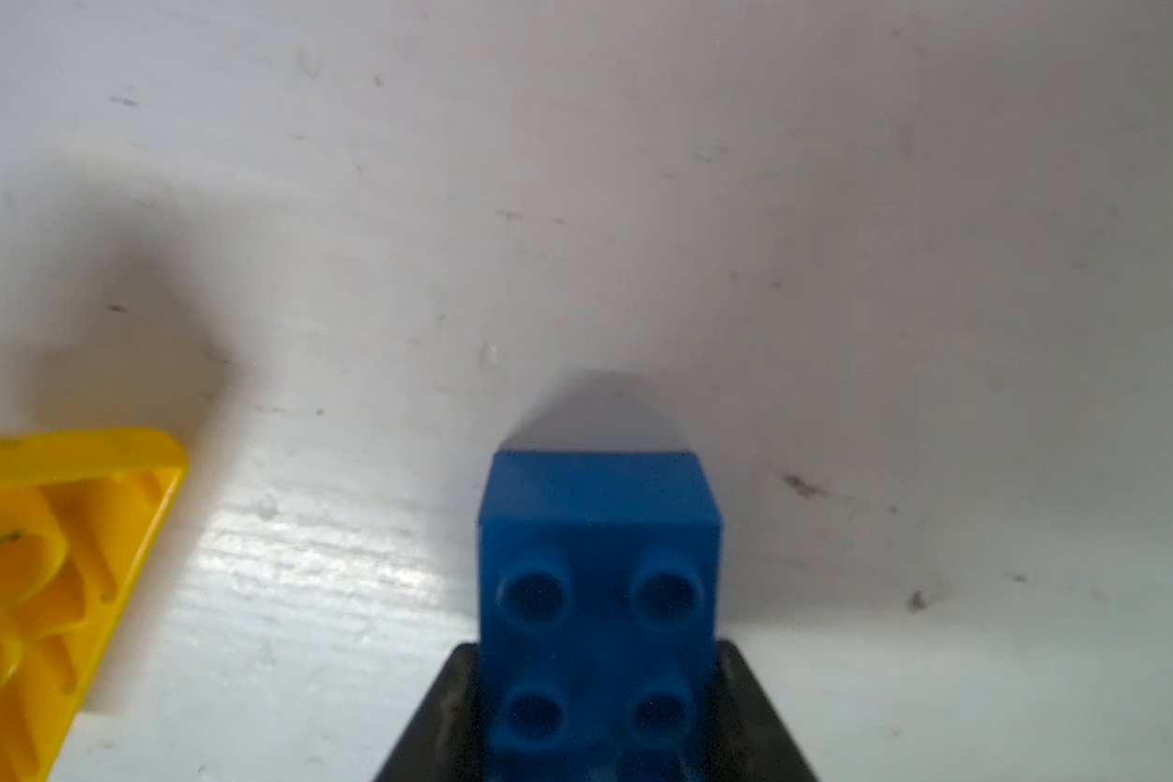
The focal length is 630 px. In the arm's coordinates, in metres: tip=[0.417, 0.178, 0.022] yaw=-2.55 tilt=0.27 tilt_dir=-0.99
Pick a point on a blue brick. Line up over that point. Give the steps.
Blue brick: at (601, 530)
Where the gripper would land: (599, 676)
Error right in the image ~ 0.000 m
Error up in the image ~ 0.028 m
Image right, in the arm's axes = (cos(yaw), sin(yaw)) = (cos(-2.55), sin(-2.55)) = (-0.830, -0.558)
Image up, in the arm's axes = (-sin(yaw), cos(yaw)) = (0.558, -0.830)
Move = error right * image right + error up * image up = 0.000 * (-0.830, -0.558) + 0.028 * (0.558, -0.830) = (0.016, -0.023) m
Goal = tip + move = (0.417, 0.178) + (0.016, -0.023) = (0.433, 0.155) m
Distance to move = sqrt(0.016**2 + (-0.023)**2) = 0.028 m
Already lined up (within 0.02 m)? 0.028 >= 0.02, so no
